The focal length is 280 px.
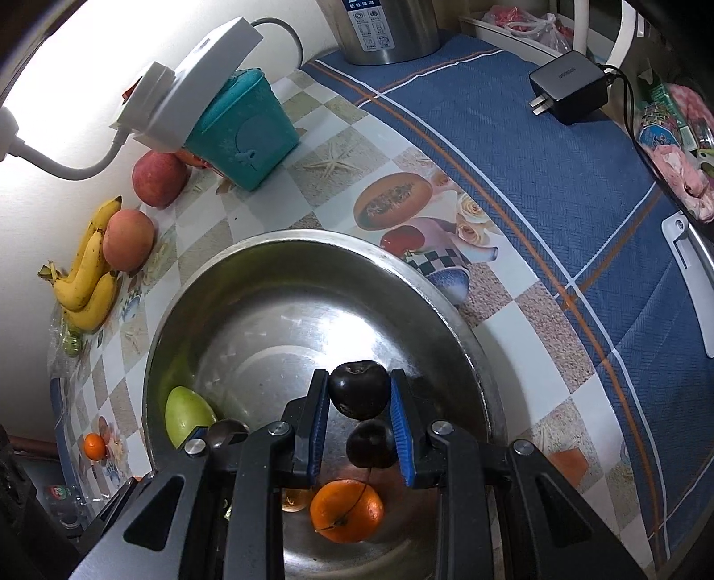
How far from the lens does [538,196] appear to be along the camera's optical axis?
5.30 inches

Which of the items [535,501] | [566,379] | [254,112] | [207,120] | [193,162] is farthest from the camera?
[193,162]

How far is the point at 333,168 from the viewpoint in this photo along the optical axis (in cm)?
18.8

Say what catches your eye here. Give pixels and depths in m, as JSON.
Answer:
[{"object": "small orange citrus fruit", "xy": [347, 511], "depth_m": 0.102}]

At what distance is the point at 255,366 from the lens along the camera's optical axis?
6.56 inches

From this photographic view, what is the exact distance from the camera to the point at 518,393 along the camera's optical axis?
0.116 metres

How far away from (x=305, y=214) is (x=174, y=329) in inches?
5.00

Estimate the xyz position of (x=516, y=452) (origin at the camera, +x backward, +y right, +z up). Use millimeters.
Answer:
(-63, 48, -43)

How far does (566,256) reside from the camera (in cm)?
12.2

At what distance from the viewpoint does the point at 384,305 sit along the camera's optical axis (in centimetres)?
13.4

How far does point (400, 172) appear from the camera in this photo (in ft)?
0.549

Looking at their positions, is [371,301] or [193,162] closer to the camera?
[371,301]

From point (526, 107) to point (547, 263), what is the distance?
15.2 cm

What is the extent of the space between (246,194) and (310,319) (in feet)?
0.449

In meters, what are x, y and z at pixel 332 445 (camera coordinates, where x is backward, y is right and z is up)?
(-0.140, -0.013, -0.078)

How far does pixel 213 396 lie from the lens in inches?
6.74

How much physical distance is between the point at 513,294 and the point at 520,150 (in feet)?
0.363

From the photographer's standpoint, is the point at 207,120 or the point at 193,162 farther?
the point at 193,162
